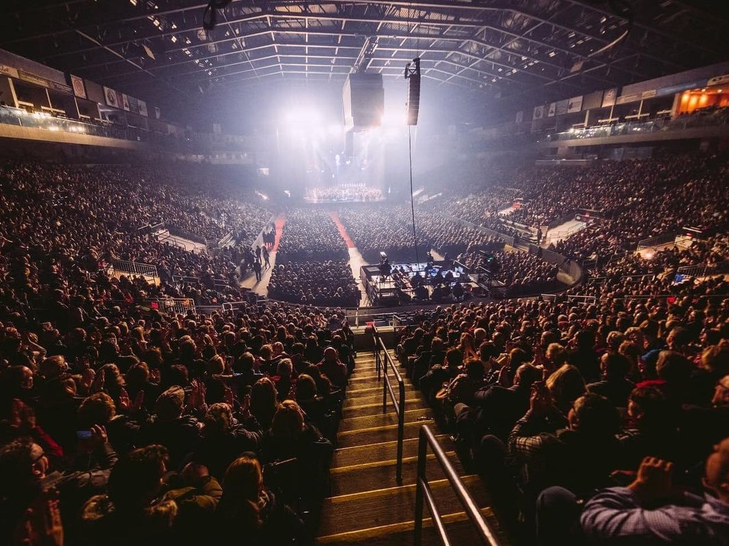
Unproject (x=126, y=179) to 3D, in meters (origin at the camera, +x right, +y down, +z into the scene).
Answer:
(-16.71, -6.53, 24.52)

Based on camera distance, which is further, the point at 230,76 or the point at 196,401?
the point at 230,76

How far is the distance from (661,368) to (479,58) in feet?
103

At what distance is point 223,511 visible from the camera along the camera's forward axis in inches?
71.5

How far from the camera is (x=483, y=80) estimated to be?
3505cm

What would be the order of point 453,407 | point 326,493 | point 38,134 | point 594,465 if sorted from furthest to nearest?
point 38,134 → point 453,407 → point 326,493 → point 594,465

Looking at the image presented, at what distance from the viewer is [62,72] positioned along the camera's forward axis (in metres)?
20.5

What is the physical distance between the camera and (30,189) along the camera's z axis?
15.9 metres

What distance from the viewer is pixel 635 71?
2415cm

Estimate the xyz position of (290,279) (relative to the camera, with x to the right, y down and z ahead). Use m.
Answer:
(-3.38, 0.29, 15.91)

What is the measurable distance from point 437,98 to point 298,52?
73.8 feet

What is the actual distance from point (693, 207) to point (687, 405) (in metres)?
21.3

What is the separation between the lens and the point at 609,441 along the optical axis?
80.4 inches

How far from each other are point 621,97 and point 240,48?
28496 millimetres

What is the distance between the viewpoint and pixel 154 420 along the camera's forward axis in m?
2.93

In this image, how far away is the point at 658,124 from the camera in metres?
21.9

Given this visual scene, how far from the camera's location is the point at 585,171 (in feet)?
94.5

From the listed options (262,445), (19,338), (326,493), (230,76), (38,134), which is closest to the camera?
(262,445)

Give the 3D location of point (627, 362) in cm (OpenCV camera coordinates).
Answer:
(235, 80, 317)

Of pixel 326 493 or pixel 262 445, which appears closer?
pixel 262 445

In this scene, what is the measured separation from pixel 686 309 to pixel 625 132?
23.3 meters

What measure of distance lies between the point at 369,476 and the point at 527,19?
27.2 metres

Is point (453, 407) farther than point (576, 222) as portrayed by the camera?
No
